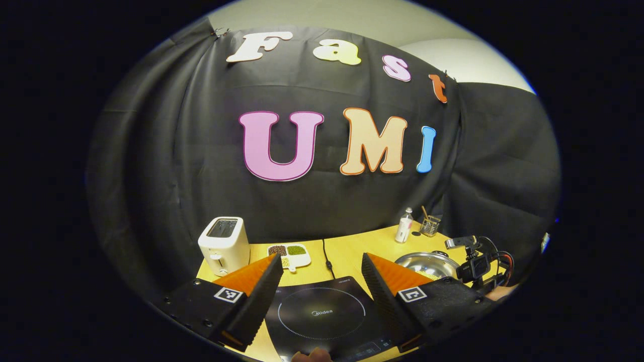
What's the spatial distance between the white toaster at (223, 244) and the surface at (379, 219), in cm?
approx. 67.4cm
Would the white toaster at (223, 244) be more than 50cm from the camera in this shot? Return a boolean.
false
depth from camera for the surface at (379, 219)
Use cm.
approx. 74.0cm
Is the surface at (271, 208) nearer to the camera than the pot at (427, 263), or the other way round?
the pot at (427, 263)
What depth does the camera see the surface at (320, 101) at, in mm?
approx. 522mm
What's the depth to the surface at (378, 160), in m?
approx. 0.623m
